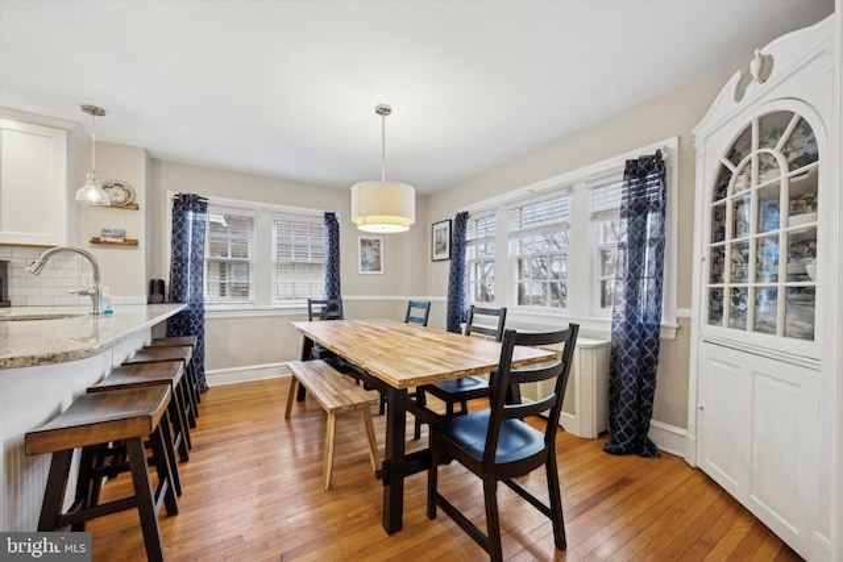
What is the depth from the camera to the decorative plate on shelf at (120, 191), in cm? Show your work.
Edges: (103, 189), (134, 189)
Actual size across the view ~ 29.8 cm
Size in the image = 134 - 103 = 31 px
Focal length ~ 330 px
Depth = focal length * actual size / size in the image = 330 * 29.8 / 31 = 317.2 cm
